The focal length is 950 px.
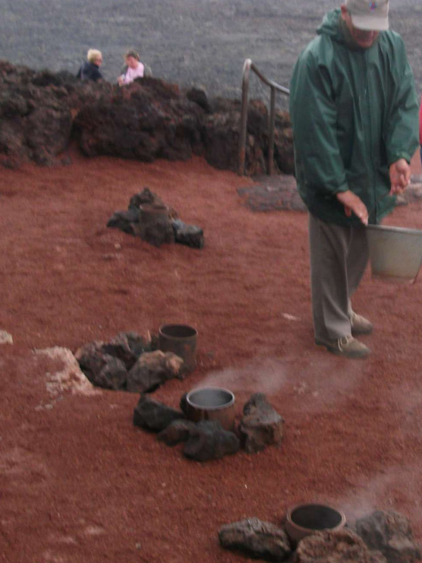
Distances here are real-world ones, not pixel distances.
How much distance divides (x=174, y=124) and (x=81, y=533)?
23.6ft

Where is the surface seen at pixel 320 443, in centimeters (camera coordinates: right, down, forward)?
(51, 74, 445)

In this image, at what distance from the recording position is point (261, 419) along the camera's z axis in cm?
438

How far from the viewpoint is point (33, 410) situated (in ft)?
15.1

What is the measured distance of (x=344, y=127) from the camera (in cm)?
505

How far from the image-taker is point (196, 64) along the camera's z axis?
78.6ft

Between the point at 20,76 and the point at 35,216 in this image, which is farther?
the point at 20,76

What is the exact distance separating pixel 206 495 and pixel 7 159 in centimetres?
600

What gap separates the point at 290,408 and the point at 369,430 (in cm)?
42

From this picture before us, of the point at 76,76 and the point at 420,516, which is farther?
the point at 76,76

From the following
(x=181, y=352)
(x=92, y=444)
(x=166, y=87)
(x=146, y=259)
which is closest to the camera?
(x=92, y=444)

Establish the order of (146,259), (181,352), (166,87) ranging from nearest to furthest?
(181,352) → (146,259) → (166,87)

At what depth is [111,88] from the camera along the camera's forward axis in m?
10.9

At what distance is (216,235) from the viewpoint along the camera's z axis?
7.89 metres

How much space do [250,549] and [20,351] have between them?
7.22ft

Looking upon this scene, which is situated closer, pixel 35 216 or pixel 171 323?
pixel 171 323

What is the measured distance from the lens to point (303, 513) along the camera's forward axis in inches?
147

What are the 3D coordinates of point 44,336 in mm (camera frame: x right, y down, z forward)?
(-952, 311, 5542)

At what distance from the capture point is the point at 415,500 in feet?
13.2

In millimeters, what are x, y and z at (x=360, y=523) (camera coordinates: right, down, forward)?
(567, 905, 3643)

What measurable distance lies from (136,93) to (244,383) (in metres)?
5.90

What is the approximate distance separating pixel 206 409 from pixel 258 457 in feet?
1.08

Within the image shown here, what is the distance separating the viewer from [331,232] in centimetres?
527
